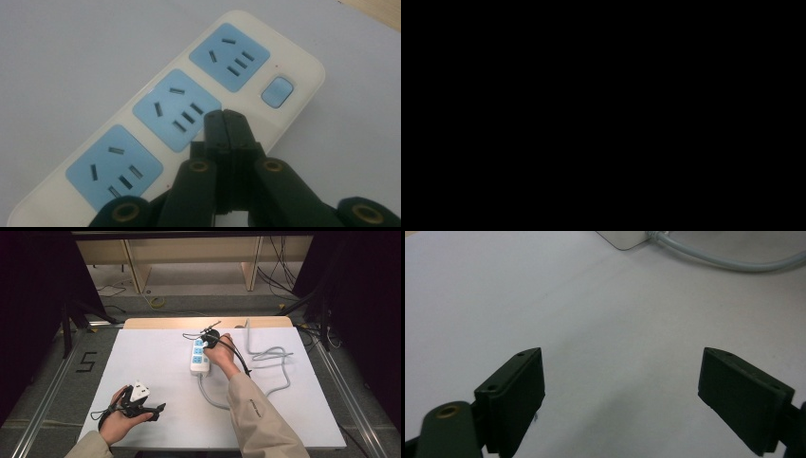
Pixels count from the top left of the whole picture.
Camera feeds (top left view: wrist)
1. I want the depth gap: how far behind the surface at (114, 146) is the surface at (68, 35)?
5.7 cm
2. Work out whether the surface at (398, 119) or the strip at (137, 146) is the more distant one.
the surface at (398, 119)
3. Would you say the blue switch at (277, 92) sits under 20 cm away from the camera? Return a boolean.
true
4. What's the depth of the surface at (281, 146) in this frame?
14.0 cm
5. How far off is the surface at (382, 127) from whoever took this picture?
14.4 cm
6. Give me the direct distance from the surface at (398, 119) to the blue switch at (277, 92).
9.2 cm
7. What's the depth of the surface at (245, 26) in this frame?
13.5 cm
